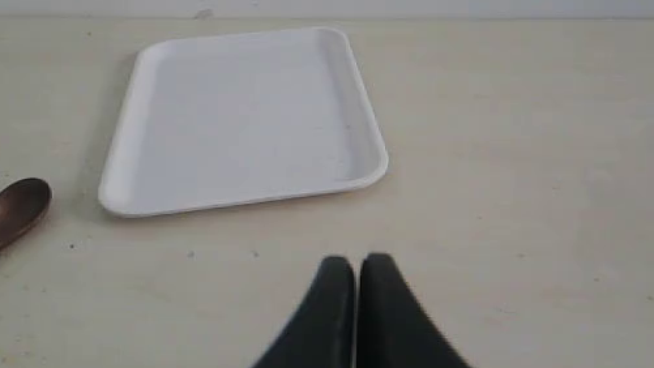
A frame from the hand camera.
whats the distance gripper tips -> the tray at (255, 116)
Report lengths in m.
0.413 m.

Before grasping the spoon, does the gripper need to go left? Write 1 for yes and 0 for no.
1

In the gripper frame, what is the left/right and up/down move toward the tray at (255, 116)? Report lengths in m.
0.081 m to the left and 0.101 m down.

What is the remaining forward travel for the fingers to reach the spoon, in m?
0.271 m.

